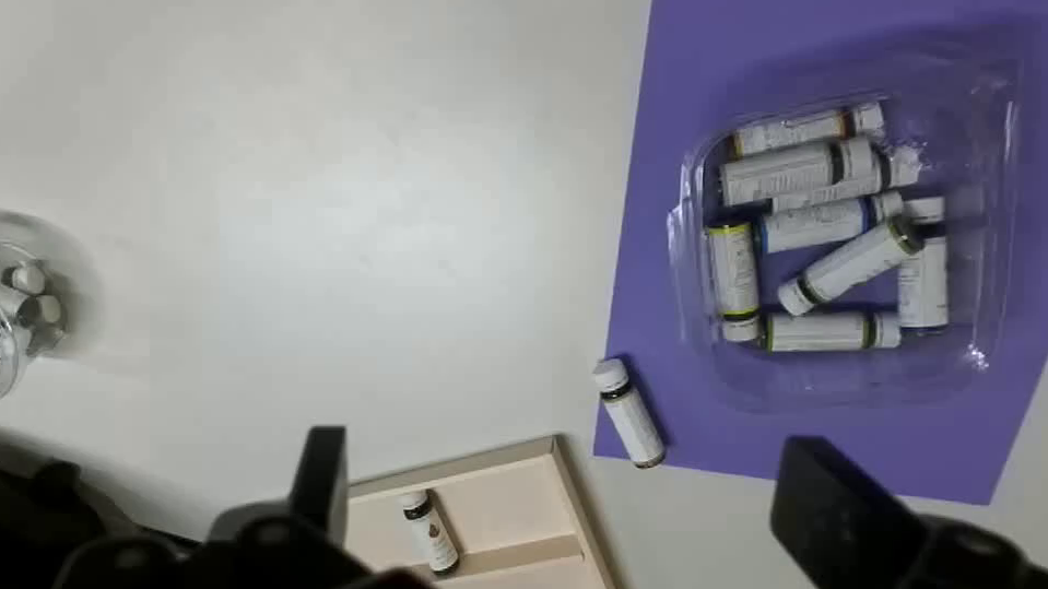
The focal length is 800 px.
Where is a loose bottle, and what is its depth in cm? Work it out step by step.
Location: (631, 414)
Endpoints: (602, 359), (654, 466)
Size in the image = sqrt((654 - 602)^2 + (466 - 359)^2) = 119 px
Actual size ≈ 8.5 cm
Distance from the camera = focal length * actual size / size in the image = 800 * 8.5 / 119 = 57.1 cm
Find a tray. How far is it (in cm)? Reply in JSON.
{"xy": [849, 373], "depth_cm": 51.9}
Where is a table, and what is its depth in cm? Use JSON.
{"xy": [682, 555], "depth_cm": 60.9}
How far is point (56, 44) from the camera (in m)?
0.548
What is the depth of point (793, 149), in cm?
43.6
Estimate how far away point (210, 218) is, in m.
0.578
